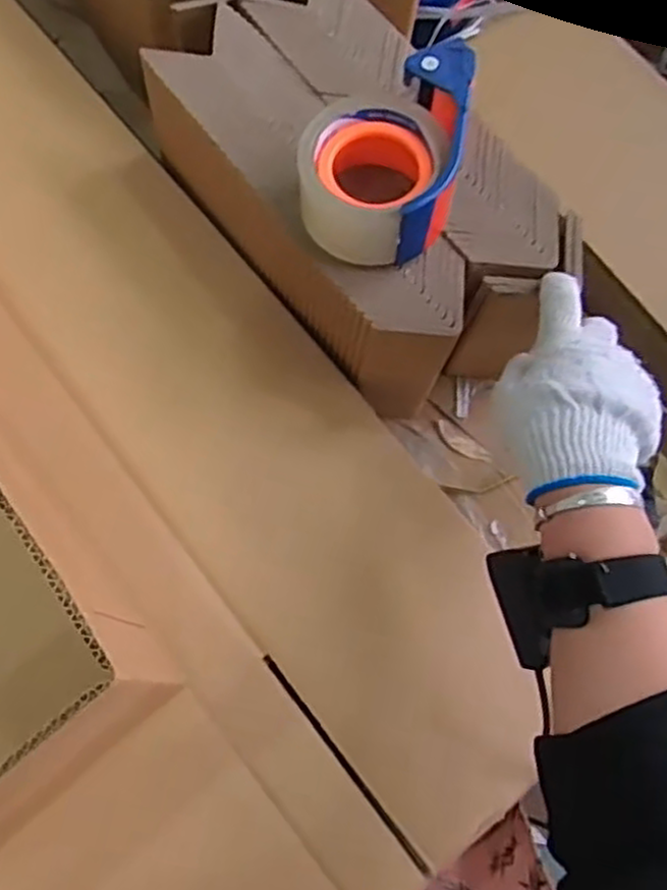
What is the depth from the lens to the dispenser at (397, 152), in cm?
51.3
